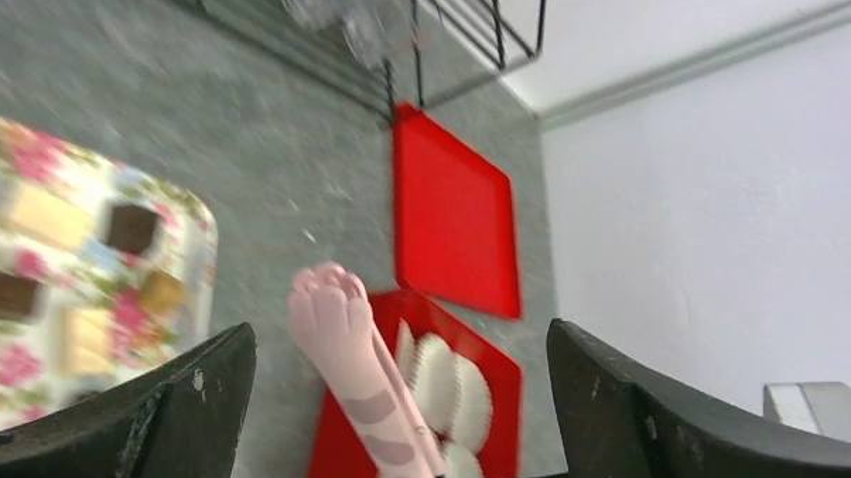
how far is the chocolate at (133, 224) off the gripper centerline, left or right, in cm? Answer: Left 15.3 cm.
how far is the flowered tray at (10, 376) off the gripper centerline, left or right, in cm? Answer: Left 18.5 cm.
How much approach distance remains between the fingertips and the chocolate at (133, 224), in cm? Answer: 13.8 cm.
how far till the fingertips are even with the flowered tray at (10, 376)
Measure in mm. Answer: 45 mm.
